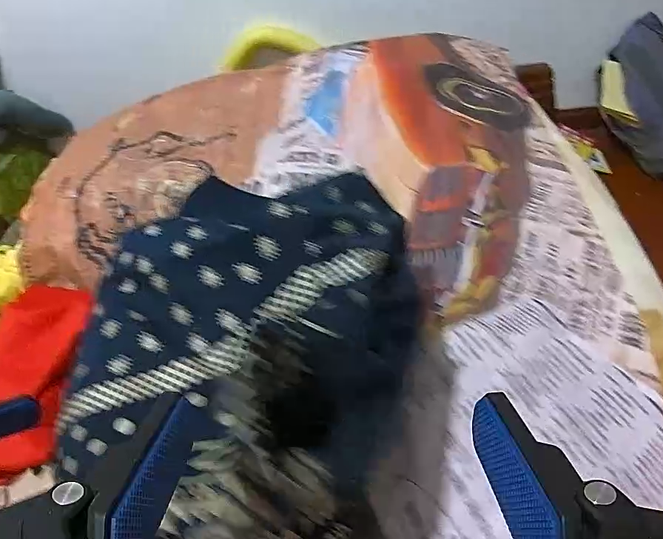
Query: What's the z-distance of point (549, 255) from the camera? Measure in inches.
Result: 13.2
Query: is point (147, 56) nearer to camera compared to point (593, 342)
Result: no
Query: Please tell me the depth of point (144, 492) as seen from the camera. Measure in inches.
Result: 2.9
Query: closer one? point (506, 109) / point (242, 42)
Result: point (506, 109)
